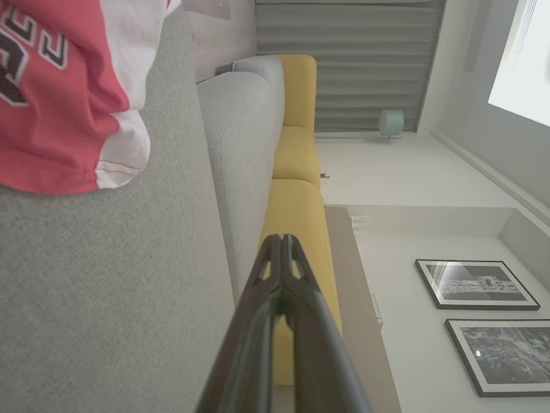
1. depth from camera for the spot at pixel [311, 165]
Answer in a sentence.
The spot at pixel [311, 165] sits 1.983m from the camera.
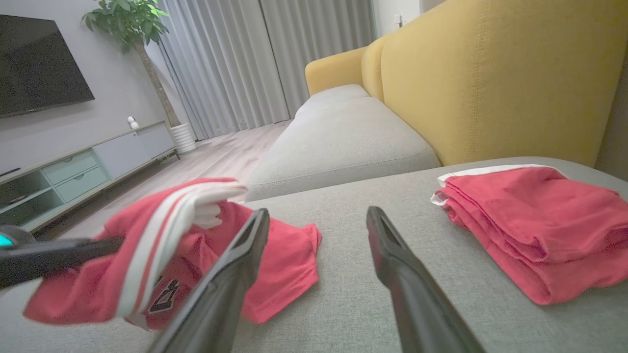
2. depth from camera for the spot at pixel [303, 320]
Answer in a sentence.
The spot at pixel [303, 320] sits 0.219m from the camera.
